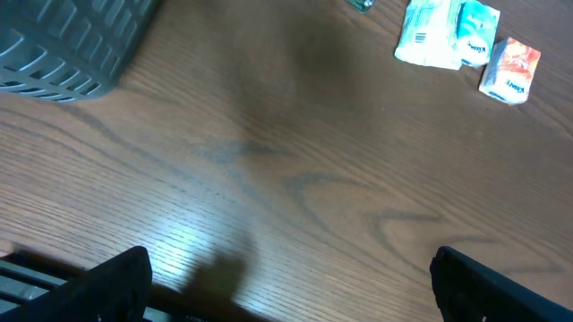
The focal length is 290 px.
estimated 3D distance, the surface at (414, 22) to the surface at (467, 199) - 9.4in
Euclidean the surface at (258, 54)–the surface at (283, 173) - 5.7in
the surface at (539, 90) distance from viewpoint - 16.2in
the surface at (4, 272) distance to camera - 10.9in
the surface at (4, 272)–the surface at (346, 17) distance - 18.0in
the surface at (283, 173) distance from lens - 13.5in
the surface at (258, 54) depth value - 13.5in
